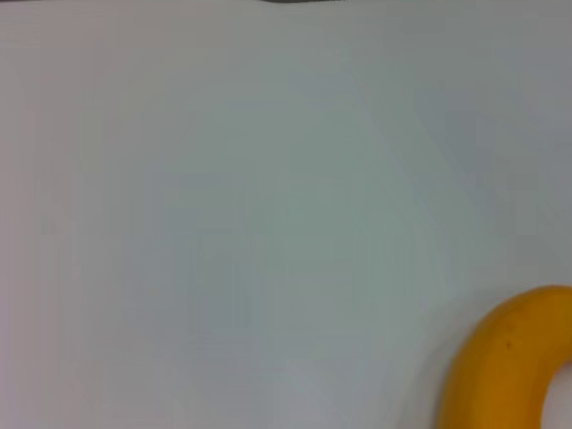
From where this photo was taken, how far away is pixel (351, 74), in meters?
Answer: About 0.385 metres.
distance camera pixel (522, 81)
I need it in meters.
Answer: About 0.395 metres.
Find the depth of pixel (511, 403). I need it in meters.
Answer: About 0.229 metres.
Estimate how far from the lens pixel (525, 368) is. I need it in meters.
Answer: About 0.239 metres.
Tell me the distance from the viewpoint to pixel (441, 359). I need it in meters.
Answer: About 0.270 metres.
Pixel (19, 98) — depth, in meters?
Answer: About 0.336 metres.
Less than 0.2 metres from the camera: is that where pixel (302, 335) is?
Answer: No.
